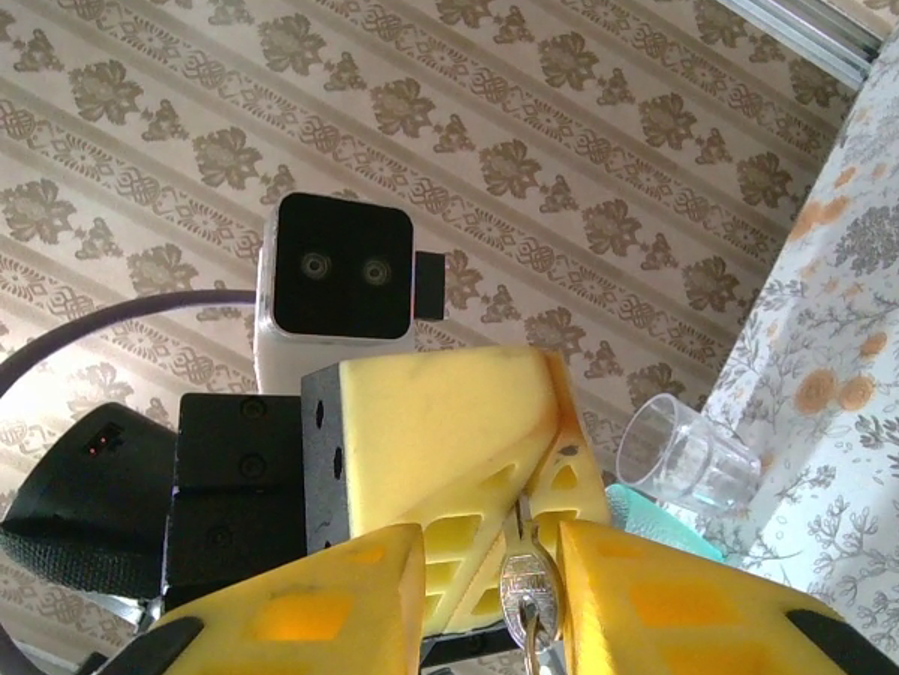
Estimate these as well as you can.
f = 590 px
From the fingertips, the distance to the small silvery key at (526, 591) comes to 1 cm.
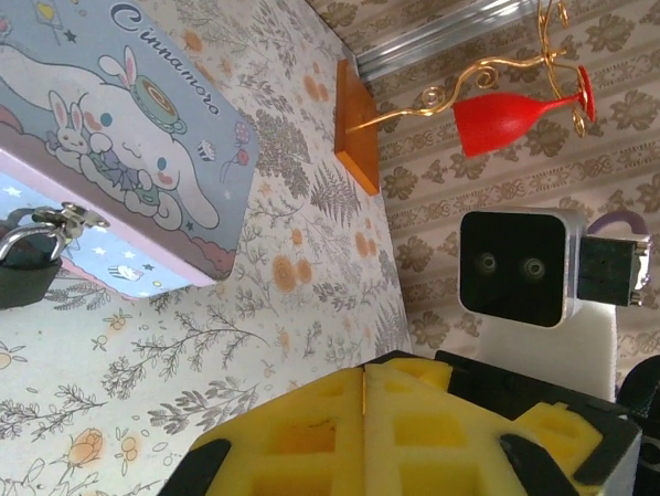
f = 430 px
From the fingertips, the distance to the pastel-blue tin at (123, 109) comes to 20 cm.
